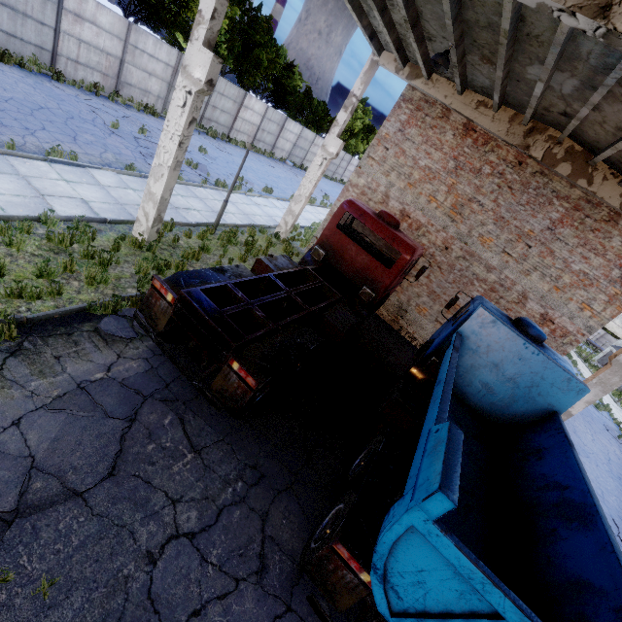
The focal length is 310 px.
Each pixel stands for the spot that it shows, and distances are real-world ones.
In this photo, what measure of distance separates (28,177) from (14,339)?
5.86 m

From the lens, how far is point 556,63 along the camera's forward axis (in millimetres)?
6332

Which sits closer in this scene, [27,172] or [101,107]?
[27,172]

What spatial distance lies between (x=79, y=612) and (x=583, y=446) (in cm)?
2021

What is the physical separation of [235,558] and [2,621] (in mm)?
2366

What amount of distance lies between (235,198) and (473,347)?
12.9 m

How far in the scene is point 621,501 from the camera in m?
12.7

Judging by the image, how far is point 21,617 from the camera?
297 cm

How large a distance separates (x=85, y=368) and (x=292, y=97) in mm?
37207

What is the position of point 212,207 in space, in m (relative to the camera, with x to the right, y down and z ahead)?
(-4.18, -4.39, 13.18)

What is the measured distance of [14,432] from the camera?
405 cm

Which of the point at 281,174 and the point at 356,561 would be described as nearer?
the point at 356,561

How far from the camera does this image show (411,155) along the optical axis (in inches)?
473

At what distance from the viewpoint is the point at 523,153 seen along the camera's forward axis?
10039 mm

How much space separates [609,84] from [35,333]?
1110 cm

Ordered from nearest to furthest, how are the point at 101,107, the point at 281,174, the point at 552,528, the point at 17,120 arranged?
the point at 552,528 < the point at 17,120 < the point at 101,107 < the point at 281,174

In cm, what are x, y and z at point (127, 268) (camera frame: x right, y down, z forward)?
(-445, -103, 755)

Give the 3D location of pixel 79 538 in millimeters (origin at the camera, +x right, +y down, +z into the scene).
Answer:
(-2678, 2634, 3594)

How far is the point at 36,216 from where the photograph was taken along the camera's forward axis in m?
7.04

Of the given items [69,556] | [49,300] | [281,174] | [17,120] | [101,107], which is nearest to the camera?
[69,556]

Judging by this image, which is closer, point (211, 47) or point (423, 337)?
point (211, 47)

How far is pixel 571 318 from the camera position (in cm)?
1078

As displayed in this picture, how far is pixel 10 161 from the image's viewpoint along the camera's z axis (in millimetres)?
8250
